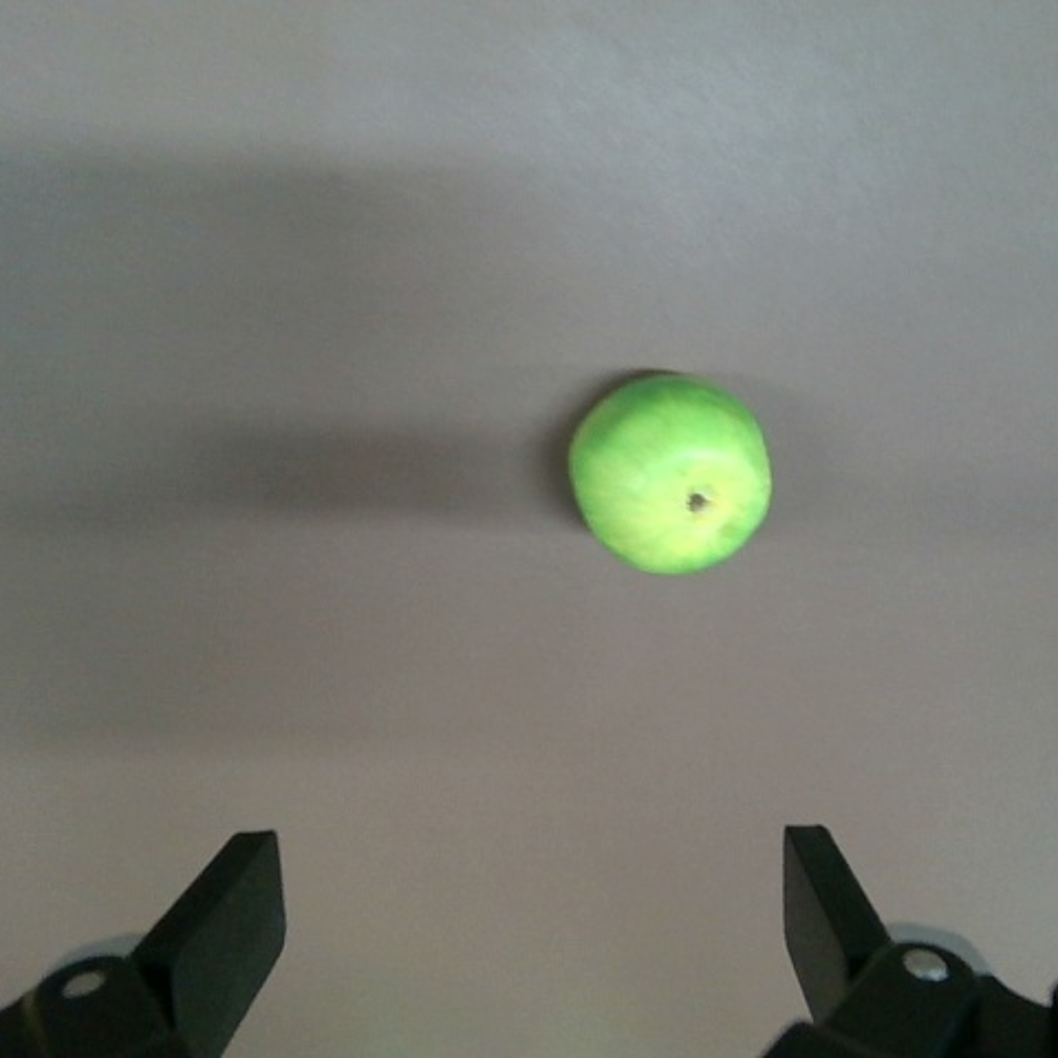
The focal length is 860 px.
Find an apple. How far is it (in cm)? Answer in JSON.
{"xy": [668, 461], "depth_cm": 31.4}
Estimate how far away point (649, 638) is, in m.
0.414
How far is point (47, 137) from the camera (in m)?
0.311
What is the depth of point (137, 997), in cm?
10.1
